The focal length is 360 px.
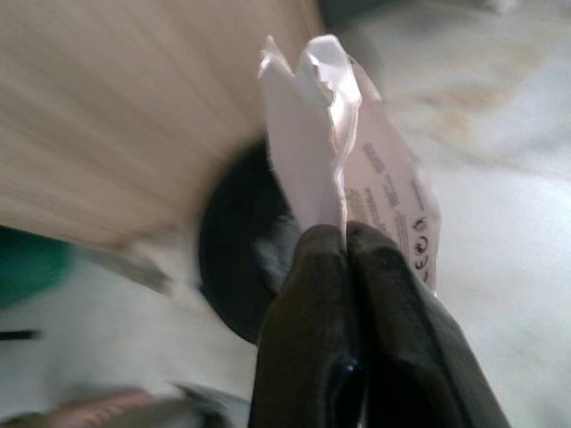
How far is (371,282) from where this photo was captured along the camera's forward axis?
0.064m

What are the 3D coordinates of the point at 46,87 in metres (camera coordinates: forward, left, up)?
(0.372, 0.244, 0.125)

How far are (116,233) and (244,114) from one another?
17.81 inches

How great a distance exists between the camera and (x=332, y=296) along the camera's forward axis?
0.061 m

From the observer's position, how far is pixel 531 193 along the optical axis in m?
0.630

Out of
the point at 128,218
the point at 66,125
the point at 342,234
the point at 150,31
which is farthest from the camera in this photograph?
the point at 128,218

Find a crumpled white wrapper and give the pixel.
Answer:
(343,161)

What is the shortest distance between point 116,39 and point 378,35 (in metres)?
0.681

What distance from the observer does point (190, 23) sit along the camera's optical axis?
349mm

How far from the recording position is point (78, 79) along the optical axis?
0.373 m

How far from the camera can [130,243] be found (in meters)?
0.859

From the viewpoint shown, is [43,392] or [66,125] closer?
[66,125]

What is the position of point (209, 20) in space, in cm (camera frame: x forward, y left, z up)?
(35.3, 7.4, 18.5)

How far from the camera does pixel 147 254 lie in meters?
0.838

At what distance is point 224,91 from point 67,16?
0.592ft

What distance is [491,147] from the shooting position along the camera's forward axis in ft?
2.250

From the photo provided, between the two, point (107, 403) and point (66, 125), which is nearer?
point (66, 125)

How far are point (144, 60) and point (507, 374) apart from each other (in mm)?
682
